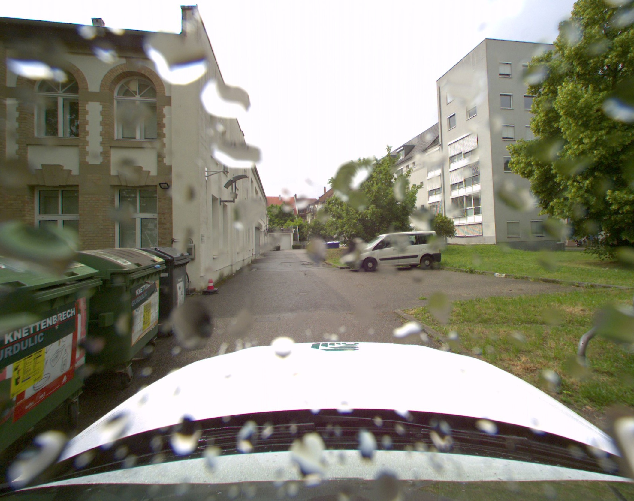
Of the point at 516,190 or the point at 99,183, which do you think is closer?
the point at 99,183

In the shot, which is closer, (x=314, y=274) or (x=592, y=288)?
(x=592, y=288)

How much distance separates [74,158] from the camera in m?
8.78

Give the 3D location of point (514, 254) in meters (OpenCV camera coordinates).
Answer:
(13.74, 0.27, 19.55)

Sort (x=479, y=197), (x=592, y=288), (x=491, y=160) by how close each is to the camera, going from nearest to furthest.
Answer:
(x=592, y=288)
(x=491, y=160)
(x=479, y=197)

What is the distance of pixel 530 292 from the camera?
6.16 meters

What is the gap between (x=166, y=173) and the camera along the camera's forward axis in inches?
355

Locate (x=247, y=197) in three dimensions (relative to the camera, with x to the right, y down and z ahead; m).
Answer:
(-5.16, -3.92, 21.84)

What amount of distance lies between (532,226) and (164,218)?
3087 cm

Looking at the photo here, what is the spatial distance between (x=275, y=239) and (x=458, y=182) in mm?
42752

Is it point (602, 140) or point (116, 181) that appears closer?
point (116, 181)

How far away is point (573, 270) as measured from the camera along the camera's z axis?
33.7 ft

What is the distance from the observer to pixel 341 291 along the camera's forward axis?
26.7ft

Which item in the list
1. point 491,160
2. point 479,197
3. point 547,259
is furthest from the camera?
point 479,197

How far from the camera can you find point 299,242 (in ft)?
253

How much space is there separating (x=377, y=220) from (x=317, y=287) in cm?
1393

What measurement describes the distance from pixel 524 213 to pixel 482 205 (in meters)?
3.68

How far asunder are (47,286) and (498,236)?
30.7 metres

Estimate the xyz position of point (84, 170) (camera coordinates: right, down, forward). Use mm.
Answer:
(-6776, -2342, 8726)

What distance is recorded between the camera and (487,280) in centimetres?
911

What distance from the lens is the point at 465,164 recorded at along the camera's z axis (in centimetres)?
2960

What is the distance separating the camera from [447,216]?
2872 cm

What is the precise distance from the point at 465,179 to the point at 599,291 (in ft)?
88.2
